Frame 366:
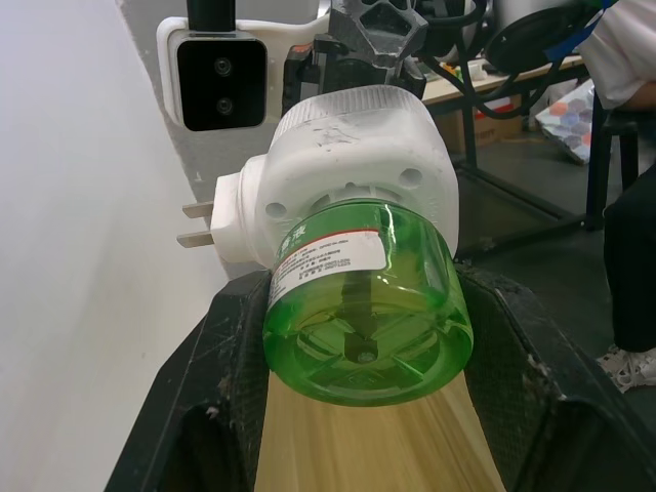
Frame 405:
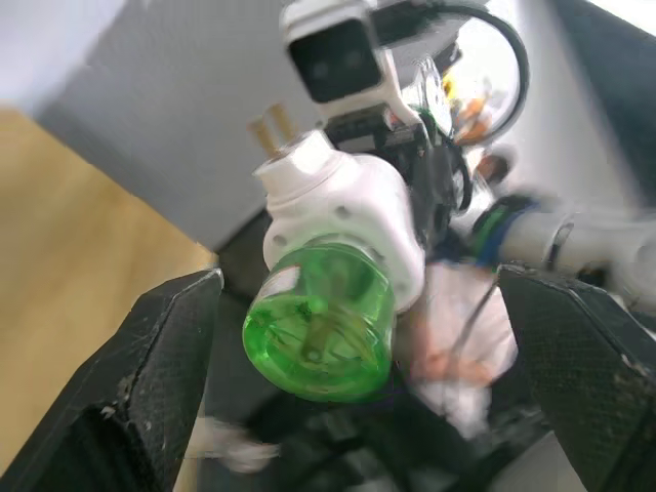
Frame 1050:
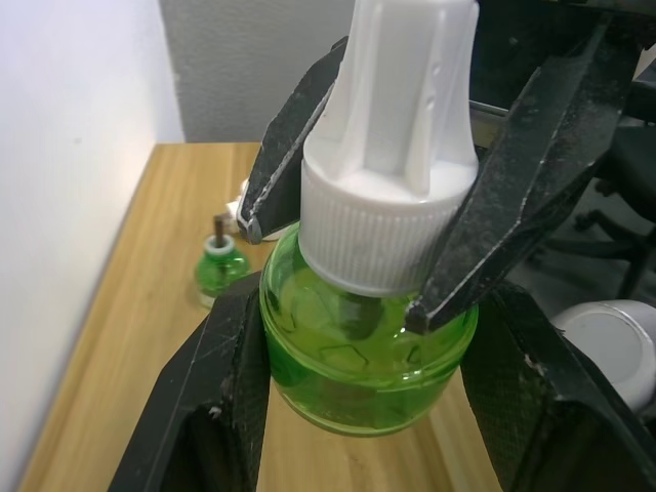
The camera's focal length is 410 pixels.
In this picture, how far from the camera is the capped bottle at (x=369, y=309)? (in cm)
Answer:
approximately 6.3 cm
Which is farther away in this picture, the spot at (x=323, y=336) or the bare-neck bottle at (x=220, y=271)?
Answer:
the bare-neck bottle at (x=220, y=271)
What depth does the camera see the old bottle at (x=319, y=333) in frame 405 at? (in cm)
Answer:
approximately 10.5 cm
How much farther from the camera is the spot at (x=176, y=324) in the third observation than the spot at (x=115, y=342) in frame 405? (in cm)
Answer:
23.2 cm
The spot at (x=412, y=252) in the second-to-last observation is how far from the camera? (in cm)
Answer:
approximately 13.6 cm
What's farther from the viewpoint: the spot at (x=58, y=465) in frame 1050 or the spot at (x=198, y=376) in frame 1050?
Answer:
the spot at (x=58, y=465) in frame 1050
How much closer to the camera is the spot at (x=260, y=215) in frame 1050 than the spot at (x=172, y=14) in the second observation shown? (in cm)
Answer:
47.7 cm
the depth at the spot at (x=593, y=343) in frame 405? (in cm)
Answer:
approximately 6.7 cm
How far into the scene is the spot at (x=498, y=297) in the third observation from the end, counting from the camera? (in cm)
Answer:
approximately 7.3 cm
